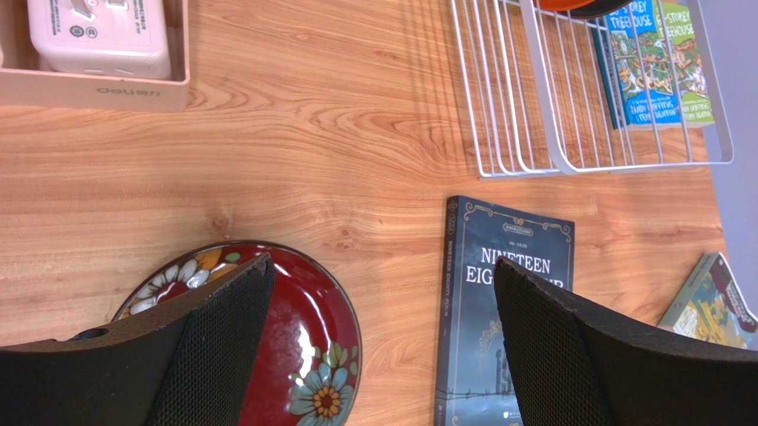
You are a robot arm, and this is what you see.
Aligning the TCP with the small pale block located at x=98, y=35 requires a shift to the left.
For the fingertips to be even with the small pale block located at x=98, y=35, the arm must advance 0.110 metres.
